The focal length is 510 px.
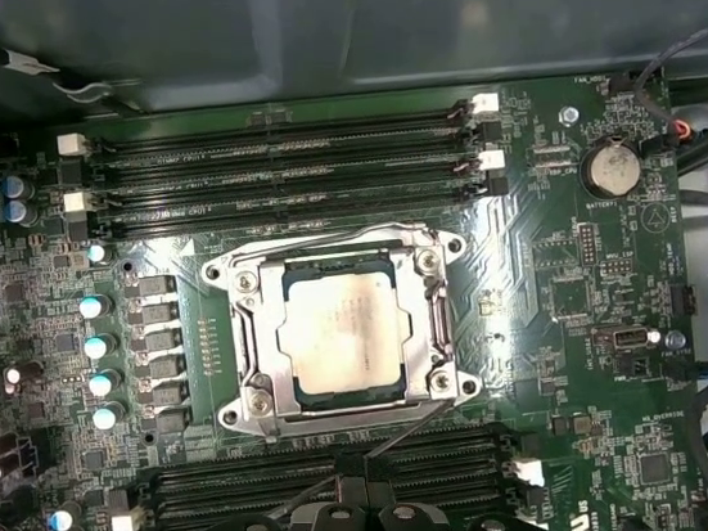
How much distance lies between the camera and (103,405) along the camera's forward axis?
0.188 metres

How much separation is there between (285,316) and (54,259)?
0.092 m

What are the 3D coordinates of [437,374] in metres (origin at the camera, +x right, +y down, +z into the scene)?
(0.032, 0.042, 0.197)

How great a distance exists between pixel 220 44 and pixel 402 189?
0.084m

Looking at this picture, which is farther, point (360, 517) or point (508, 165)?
point (508, 165)

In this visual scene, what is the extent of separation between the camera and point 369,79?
194 mm

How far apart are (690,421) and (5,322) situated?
269mm

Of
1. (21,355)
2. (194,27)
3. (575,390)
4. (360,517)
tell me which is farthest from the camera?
(575,390)

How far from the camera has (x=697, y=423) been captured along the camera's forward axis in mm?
200

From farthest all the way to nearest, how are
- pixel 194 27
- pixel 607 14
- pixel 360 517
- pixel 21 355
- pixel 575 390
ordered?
pixel 575 390, pixel 21 355, pixel 607 14, pixel 194 27, pixel 360 517

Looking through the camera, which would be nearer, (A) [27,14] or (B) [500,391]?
(A) [27,14]

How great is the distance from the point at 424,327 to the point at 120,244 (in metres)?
0.121

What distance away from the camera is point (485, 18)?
0.158 m

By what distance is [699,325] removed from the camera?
0.755 feet

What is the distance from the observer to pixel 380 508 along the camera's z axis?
0.123 metres

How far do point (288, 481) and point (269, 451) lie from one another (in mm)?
14

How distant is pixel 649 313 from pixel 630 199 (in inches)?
1.87

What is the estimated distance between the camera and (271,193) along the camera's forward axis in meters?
0.197

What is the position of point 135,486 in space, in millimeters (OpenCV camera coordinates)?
(-79, 80, 178)

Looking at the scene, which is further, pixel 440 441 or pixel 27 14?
pixel 440 441

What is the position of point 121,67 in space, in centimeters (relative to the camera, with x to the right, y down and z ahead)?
(-7.6, -6.5, 16.5)

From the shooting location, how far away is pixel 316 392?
19.2 cm

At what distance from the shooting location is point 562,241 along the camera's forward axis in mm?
210
